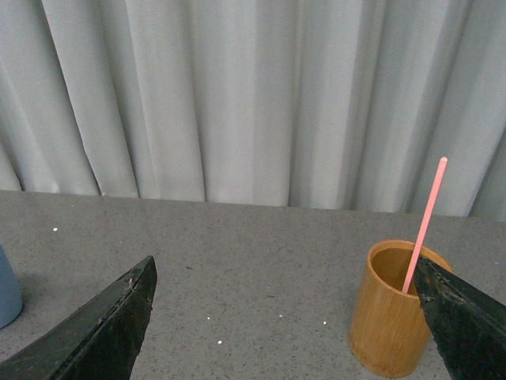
- Where should a robot be, right or left of the bamboo holder @ x=395, y=309, to push it away from the side edge of the picture it's nearest?
- Right.
- In a left-to-right scan of the image, is the bamboo holder @ x=395, y=309 met before or after the midpoint?
- After.
- Reading the photo left to right like a line of English text, do you come to the pink chopstick @ x=426, y=222 after or before the photo's centre?
- After.
- Suppose a check flags an error unless the pink chopstick @ x=426, y=222 sits right of the gripper from the camera's view. Would the check pass?
- Yes.
